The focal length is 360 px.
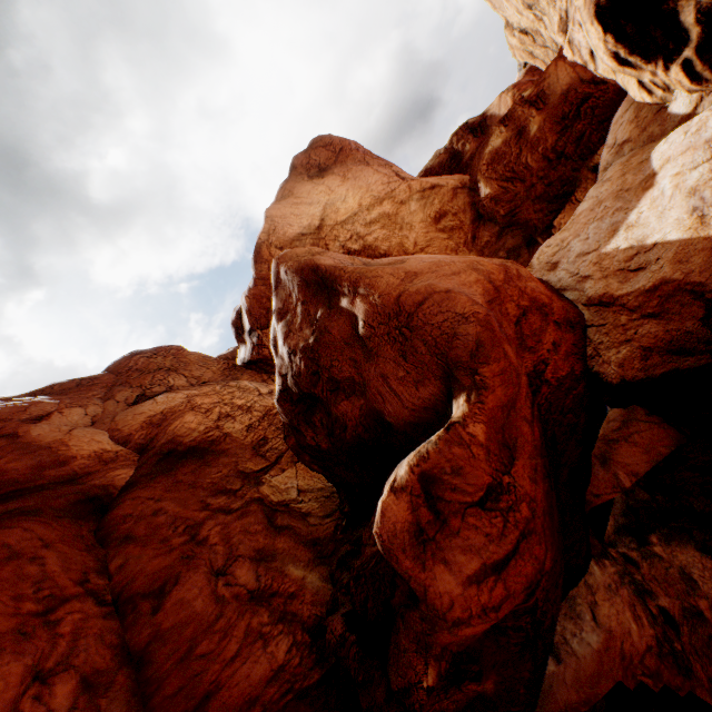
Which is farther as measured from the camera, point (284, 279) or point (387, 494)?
point (284, 279)

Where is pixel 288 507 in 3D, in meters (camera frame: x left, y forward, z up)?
(2.81, 14.88, -6.35)

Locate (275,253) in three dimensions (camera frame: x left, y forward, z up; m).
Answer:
(5.33, 23.52, 6.80)

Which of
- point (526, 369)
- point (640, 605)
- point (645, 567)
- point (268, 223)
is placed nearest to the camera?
point (526, 369)

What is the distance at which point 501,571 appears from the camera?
6707 mm

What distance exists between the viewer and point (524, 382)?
8617mm

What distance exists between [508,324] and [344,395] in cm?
460

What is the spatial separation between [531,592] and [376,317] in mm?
6629

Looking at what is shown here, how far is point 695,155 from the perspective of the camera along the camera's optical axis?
353 inches

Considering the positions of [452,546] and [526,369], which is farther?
[526,369]

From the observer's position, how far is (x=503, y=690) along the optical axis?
7.85m

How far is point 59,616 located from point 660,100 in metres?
22.7

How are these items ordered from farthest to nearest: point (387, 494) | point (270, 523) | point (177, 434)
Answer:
1. point (177, 434)
2. point (270, 523)
3. point (387, 494)

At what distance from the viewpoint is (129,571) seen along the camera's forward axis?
11703mm

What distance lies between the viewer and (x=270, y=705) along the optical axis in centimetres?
1019

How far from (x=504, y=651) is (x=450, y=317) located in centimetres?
711

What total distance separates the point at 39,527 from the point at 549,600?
15.0m

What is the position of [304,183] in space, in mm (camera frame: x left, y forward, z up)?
(3708, 25516, 12399)

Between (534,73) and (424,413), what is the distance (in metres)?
42.1

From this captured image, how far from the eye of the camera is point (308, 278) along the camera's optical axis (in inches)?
392

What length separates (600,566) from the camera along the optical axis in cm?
1130

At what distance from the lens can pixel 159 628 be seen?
11.0 m

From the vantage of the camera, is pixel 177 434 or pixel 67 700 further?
pixel 177 434
